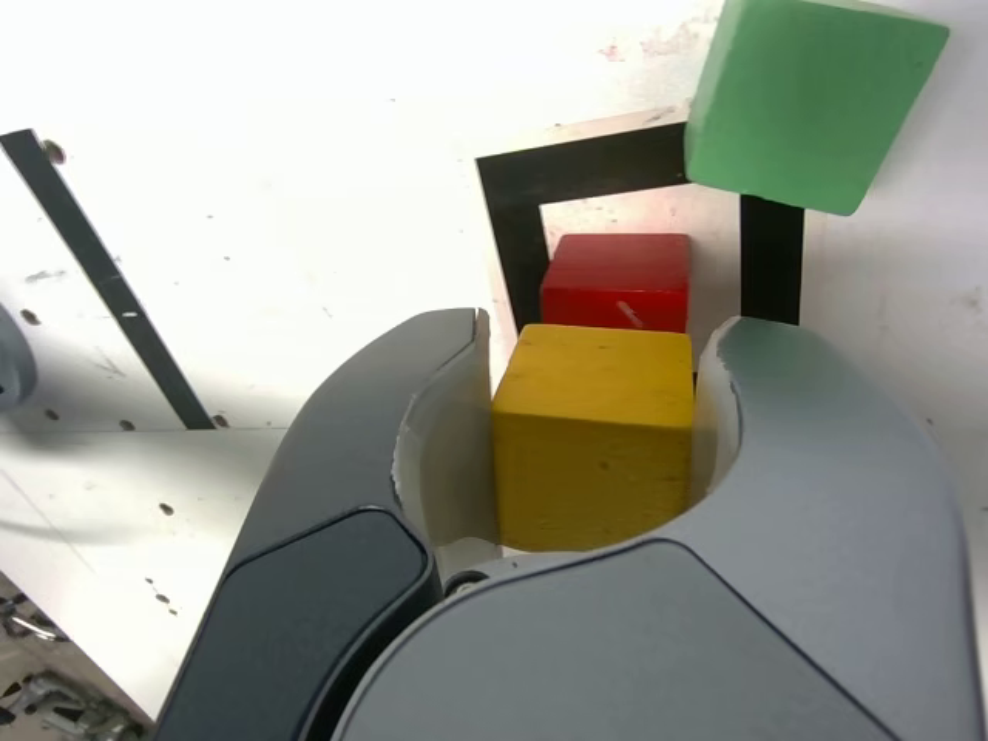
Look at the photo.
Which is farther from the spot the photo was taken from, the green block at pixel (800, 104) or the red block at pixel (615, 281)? the red block
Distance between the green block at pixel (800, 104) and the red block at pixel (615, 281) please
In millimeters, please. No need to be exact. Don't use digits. sixty-one millimetres
